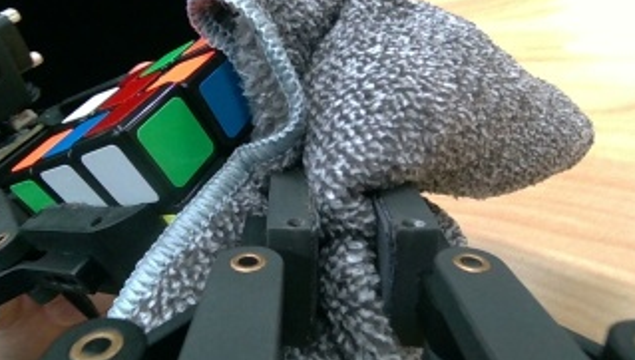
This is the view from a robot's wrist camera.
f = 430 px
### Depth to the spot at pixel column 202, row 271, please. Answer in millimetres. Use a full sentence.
From where the picture was taken, the spot at pixel column 202, row 271 is about 82 mm away.

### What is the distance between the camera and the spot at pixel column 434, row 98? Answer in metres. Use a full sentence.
The spot at pixel column 434, row 98 has a depth from the camera of 0.090 m.

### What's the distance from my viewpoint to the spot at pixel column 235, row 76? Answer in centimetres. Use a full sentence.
The spot at pixel column 235, row 76 has a depth from the camera of 10.7 cm.

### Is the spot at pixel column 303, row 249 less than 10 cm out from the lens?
yes

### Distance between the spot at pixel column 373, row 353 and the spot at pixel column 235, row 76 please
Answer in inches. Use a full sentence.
Going straight from the spot at pixel column 373, row 353 to the spot at pixel column 235, row 76 covers 2.8 in.

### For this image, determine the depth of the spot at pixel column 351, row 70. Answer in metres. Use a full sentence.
In camera coordinates, the spot at pixel column 351, row 70 has a depth of 0.092 m.

